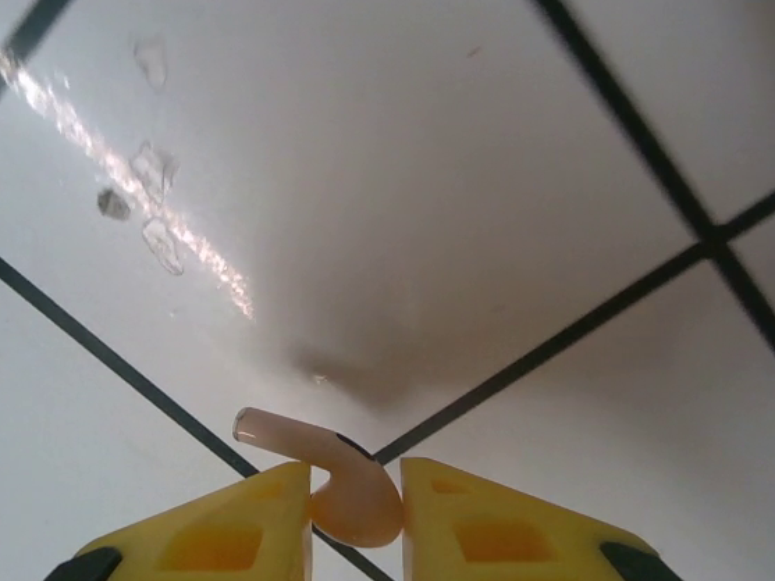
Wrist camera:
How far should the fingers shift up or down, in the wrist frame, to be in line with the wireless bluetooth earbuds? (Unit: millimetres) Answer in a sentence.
Moving 4 millimetres down aligns it.
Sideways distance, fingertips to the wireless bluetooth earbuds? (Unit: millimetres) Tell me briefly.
Close to 2 millimetres left.
